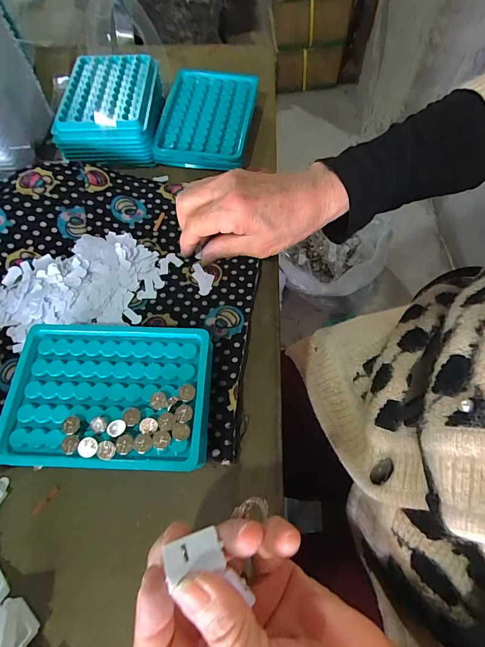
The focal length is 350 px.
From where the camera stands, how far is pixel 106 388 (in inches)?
9.52

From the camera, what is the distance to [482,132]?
27.5 centimetres

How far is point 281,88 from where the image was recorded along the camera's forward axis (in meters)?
1.635

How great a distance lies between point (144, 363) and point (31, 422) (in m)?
0.081

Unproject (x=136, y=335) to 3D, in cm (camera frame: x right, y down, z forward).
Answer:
(-7.7, 0.9, 25.8)

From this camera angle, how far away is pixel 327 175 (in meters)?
0.282

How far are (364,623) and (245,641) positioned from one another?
0.062 metres

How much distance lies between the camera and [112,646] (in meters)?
0.211

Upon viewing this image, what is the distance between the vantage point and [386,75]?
1.262 m

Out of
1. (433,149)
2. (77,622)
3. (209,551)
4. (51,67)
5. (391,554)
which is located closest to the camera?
(209,551)

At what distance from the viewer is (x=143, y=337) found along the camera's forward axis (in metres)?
0.258

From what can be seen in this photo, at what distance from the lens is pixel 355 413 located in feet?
1.084

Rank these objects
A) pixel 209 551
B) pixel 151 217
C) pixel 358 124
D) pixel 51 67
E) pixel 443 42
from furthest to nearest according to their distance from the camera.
pixel 358 124
pixel 443 42
pixel 51 67
pixel 151 217
pixel 209 551

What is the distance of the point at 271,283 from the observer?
0.317 m

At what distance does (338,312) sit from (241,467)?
0.910 meters

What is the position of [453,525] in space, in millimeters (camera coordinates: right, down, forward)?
(104, 99, 174)

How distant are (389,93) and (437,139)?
4.222ft

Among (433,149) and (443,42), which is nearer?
(433,149)

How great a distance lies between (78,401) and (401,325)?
0.280 metres

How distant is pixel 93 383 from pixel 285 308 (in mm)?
944

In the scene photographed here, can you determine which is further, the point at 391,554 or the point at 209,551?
the point at 391,554

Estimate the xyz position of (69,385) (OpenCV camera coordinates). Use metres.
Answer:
(-0.119, 0.042, 0.244)
